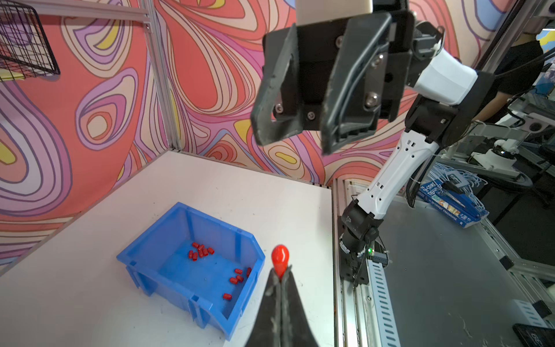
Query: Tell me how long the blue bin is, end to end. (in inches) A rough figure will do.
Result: 10
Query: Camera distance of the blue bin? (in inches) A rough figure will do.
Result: 19
